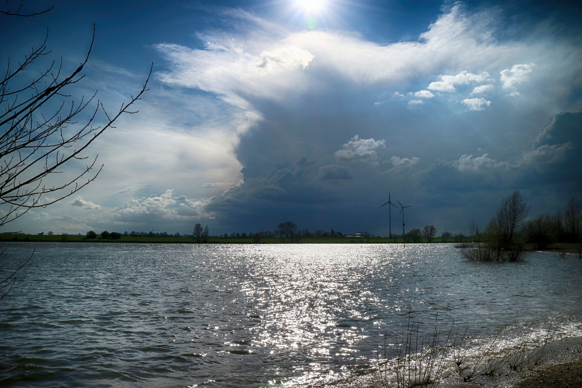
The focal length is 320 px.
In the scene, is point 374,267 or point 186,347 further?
point 374,267

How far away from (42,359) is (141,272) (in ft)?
127

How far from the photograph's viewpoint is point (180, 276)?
143ft

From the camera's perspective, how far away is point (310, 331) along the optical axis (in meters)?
16.4

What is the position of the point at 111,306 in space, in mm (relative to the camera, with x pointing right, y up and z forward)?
(-12734, -7976, 22984)

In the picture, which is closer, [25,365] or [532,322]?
[25,365]

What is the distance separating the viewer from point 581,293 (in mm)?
26234

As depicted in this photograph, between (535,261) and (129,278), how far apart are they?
67.9 meters

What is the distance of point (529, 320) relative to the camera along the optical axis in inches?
696

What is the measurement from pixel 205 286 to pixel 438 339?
2417 centimetres

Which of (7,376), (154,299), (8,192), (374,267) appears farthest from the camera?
(374,267)

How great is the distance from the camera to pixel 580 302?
2261cm

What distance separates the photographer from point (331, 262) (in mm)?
77375

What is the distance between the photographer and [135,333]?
16203 mm

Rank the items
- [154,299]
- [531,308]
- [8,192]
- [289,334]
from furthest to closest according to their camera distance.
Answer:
[154,299] → [531,308] → [289,334] → [8,192]

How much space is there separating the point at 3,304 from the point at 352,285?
29.6 metres

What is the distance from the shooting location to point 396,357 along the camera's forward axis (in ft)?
41.1

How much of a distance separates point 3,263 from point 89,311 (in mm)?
65129

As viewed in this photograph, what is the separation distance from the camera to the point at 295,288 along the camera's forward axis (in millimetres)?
32094

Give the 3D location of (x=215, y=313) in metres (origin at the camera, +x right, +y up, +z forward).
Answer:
(-4.82, -7.63, 20.78)

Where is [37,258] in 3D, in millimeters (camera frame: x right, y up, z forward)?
(-59093, -15097, 75562)

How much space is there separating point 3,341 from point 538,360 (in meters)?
21.6

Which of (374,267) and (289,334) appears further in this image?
(374,267)
